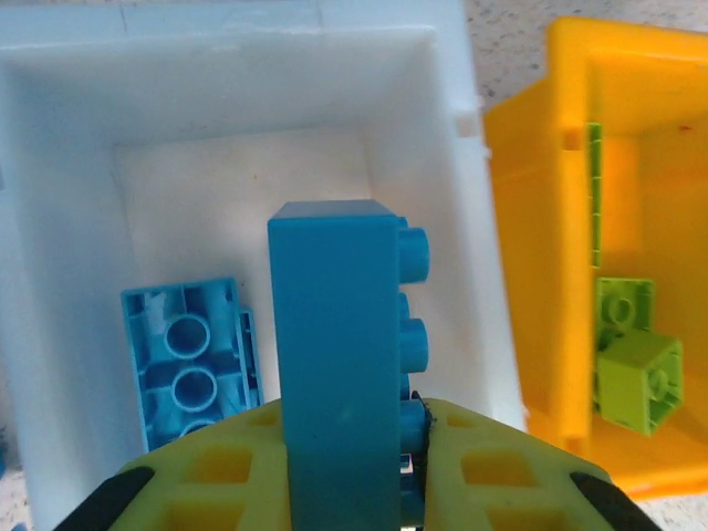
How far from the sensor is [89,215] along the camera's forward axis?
0.418 feet

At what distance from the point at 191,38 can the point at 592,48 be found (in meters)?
0.109

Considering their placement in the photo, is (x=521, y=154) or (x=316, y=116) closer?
(x=521, y=154)

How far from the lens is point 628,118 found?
0.605 feet

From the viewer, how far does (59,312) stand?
99 mm

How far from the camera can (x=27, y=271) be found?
92mm

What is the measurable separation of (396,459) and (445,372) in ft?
0.226

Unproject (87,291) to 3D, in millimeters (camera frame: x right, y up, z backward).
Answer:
(-73, -7, -117)

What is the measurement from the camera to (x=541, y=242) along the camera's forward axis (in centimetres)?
13.0

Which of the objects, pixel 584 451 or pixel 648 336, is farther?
pixel 648 336

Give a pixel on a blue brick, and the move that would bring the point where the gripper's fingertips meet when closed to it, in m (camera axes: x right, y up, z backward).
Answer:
(337, 321), offset (-0.004, 0.026, 0.030)

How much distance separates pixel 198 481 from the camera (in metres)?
0.060

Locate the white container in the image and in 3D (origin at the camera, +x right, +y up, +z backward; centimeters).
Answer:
[471, 166], at (3.1, 2.6, -11.4)

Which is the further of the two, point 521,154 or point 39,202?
point 521,154

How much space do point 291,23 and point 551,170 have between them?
3.19 inches

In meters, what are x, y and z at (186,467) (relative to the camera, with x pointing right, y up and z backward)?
(-0.024, -0.029, -0.062)

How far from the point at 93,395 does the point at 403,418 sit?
0.269ft

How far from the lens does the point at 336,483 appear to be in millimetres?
68

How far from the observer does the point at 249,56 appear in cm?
11.0
